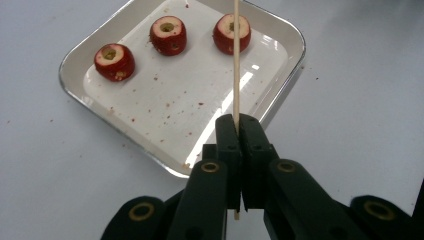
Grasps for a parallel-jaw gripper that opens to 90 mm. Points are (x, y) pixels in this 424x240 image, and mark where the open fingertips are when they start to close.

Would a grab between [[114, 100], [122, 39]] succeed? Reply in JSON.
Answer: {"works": true}

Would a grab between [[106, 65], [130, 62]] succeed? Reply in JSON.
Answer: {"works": false, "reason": "too_narrow"}

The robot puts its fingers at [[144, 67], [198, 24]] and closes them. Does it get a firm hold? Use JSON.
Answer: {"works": true}

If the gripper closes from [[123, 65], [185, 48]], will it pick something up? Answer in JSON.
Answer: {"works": false, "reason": "finger_hits_object"}

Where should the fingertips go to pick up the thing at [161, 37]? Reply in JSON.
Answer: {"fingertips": [[139, 48], [199, 36]]}

